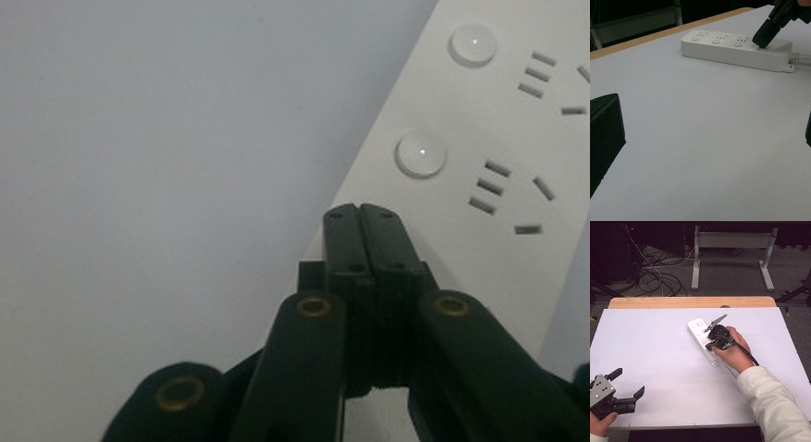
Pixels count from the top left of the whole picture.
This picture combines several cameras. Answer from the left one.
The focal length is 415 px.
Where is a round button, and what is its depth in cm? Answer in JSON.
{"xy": [421, 155], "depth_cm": 11.9}
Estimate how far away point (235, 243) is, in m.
0.146
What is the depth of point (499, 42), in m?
0.130
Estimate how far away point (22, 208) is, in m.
0.149
